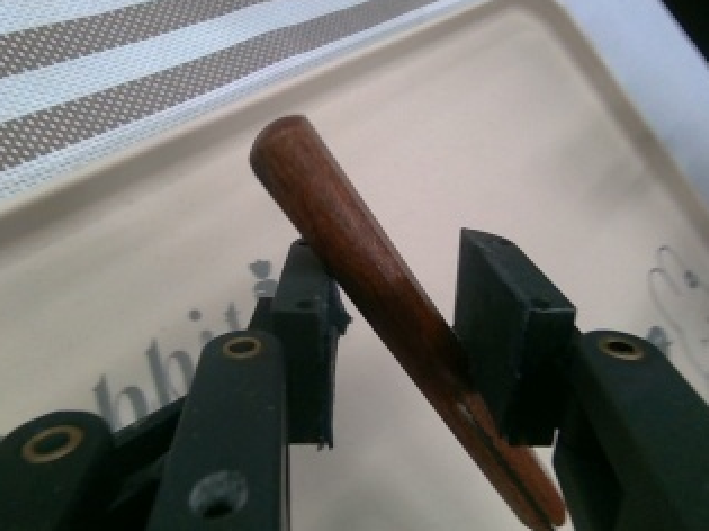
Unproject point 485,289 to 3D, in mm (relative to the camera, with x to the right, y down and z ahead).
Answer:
(23, 4, 88)

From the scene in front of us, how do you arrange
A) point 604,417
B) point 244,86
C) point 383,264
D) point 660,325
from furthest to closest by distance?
point 660,325
point 244,86
point 383,264
point 604,417

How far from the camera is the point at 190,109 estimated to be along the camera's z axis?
0.147 meters

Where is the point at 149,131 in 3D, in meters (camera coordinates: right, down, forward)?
(-0.058, -0.038, 0.138)

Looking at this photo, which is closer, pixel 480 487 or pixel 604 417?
pixel 604 417

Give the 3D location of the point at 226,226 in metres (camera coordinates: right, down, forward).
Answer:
(-0.036, -0.011, 0.137)

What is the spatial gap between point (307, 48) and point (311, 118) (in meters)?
0.035

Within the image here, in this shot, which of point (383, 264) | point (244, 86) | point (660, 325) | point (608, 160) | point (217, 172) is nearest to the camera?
point (383, 264)

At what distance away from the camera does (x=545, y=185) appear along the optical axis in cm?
22.8

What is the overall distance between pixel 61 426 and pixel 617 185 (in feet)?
0.916

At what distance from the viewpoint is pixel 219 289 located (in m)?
0.130

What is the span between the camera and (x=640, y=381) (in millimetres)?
65

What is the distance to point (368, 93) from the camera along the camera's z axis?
0.185 metres

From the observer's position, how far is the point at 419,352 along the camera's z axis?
0.298 ft

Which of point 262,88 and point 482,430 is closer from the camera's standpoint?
point 482,430

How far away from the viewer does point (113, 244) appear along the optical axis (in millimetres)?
119

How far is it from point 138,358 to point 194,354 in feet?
0.043

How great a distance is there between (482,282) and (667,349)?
0.649 ft

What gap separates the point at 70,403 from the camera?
104 mm

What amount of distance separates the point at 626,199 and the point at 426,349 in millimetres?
226

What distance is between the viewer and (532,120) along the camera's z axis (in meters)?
0.241

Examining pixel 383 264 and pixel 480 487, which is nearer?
pixel 383 264

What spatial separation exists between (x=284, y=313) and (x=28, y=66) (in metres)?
0.110
